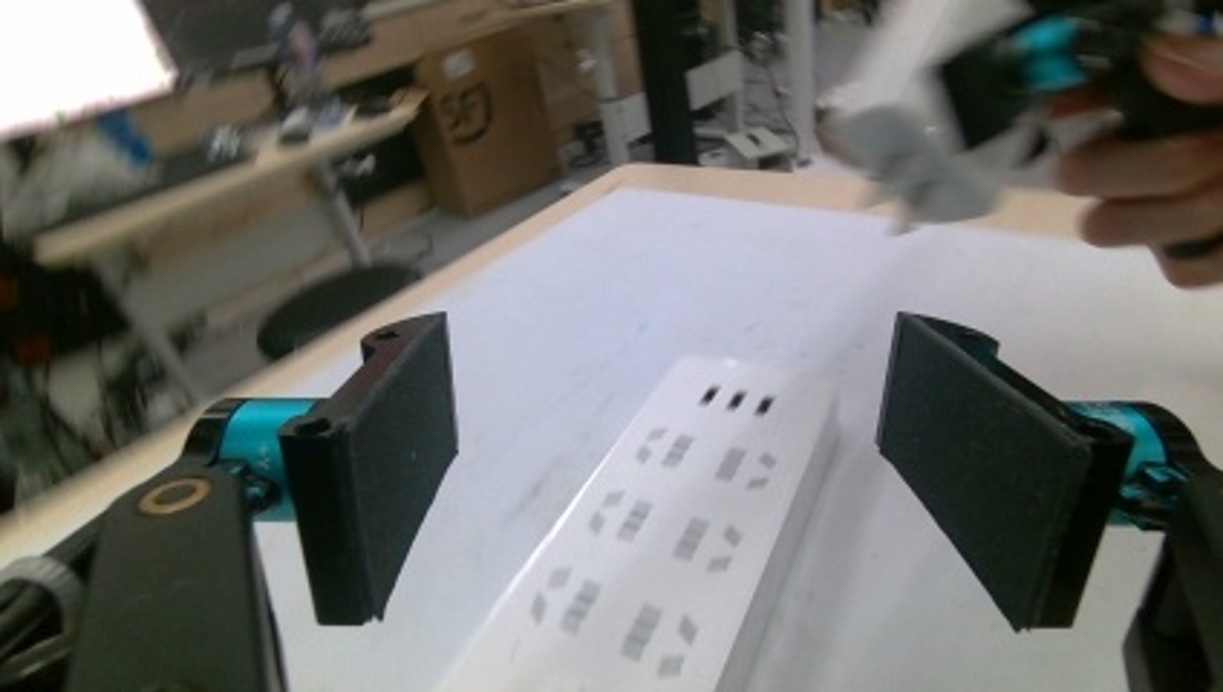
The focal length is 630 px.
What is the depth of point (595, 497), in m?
0.267
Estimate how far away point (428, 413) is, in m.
0.094
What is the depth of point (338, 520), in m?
0.069
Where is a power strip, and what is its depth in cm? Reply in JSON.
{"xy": [636, 606], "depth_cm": 22.1}
